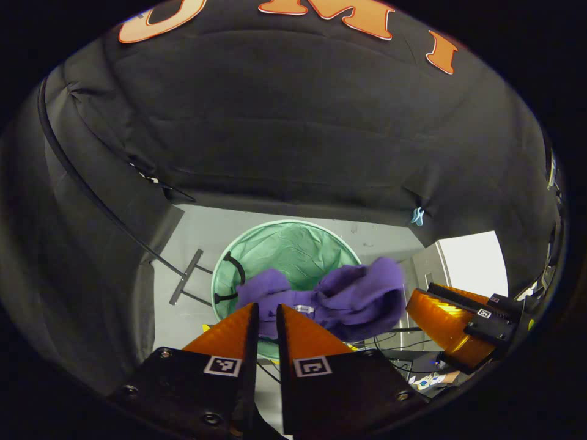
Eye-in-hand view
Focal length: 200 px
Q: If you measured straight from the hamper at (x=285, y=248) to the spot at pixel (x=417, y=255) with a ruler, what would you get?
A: 424 millimetres
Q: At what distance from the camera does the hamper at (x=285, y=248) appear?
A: 595 millimetres
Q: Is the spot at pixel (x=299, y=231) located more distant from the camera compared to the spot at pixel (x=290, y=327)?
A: yep
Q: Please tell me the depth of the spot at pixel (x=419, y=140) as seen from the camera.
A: 539 millimetres
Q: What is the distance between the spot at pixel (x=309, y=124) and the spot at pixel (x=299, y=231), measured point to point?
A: 381 millimetres
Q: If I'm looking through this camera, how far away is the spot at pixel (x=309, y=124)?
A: 555 millimetres
